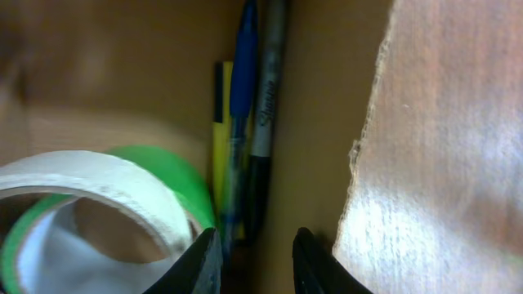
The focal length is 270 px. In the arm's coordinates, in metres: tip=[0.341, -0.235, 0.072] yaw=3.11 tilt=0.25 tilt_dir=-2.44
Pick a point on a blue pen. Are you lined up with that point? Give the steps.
Blue pen: pixel (246, 54)
Going straight down, the gripper lands at: (241, 178)
Gap right in the image ≈ 0.004 m
Gap up in the image ≈ 0.066 m
Image right, in the arm's axes = (cos(yaw), sin(yaw)) = (cos(3.11), sin(3.11)) = (-1.000, 0.032)
Image up, in the arm's axes = (-sin(yaw), cos(yaw)) = (-0.032, -1.000)
Move = gap right · image right + gap up · image up = 0.004 · (-1.000, 0.032) + 0.066 · (-0.032, -1.000) = (-0.006, -0.066) m
New position = tip + move = (0.341, -0.235) + (-0.006, -0.066) = (0.335, -0.301) m
Distance to move = √((-0.006)² + (-0.066)²) = 0.066 m
Lined up (within 0.02 m)? 0.066 ≥ 0.02, so no
